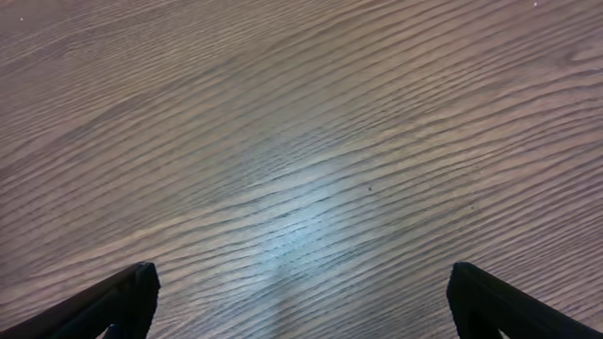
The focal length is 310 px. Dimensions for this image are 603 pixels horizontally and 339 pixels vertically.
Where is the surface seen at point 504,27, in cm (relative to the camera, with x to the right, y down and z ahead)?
(17.3, -11.8, 25.4)

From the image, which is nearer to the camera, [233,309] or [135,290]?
[135,290]

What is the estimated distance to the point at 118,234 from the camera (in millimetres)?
233

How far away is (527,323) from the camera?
0.06 m

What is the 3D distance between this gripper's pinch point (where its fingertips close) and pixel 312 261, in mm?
121

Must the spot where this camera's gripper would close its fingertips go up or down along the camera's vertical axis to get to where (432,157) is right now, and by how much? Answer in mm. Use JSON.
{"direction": "up", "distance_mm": 43}

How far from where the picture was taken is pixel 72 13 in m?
0.32

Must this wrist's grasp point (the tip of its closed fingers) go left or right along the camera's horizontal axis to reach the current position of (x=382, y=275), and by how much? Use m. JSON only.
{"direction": "right", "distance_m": 0.056}

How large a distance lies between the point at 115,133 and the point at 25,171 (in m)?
0.08

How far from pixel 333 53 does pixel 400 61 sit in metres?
0.06

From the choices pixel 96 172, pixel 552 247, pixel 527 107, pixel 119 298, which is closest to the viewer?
pixel 119 298

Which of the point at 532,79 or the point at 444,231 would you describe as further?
the point at 532,79

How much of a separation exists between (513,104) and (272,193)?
19.6cm

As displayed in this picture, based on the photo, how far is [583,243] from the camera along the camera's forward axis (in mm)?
197

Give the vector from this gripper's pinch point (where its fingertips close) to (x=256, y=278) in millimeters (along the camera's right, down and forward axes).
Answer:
(-29, 42, 117)

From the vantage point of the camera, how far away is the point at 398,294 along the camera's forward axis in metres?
0.20

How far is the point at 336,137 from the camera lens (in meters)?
0.24

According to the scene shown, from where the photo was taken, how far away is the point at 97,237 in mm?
234

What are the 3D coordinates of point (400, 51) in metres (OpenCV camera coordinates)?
(0.086, -0.099, 0.258)

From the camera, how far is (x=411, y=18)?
267mm

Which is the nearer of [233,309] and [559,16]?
[233,309]

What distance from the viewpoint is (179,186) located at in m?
0.24

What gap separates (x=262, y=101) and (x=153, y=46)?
0.418 feet

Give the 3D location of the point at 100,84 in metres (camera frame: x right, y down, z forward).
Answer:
(-0.184, -0.078, 0.281)

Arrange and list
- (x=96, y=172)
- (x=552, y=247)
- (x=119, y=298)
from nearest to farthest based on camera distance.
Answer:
(x=119, y=298)
(x=552, y=247)
(x=96, y=172)

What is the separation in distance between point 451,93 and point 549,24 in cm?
10.6

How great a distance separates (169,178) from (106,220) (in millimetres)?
58
